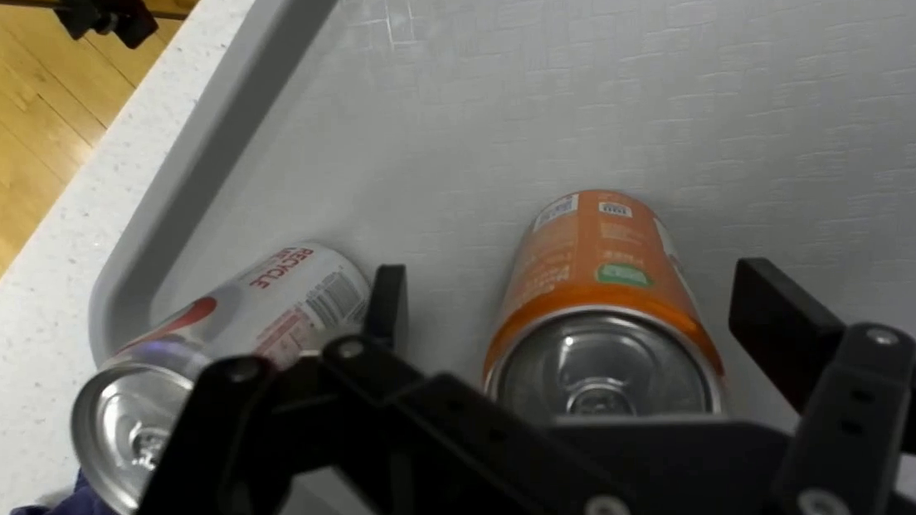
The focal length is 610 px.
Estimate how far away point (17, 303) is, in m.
0.304
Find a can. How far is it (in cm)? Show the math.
Pixel: (282, 306)
Opposite edges: (81, 468), (342, 255)
Apparent size = sqrt((342 - 81)^2 + (468 - 255)^2) = 337 px
Real size: about 11.0 cm
Depth = focal length * real size / apparent size = 610 * 11.0 / 337 = 19.9 cm
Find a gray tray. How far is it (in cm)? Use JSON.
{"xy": [721, 70], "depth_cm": 20.8}
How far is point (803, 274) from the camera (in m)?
0.221
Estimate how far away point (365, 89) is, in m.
0.236
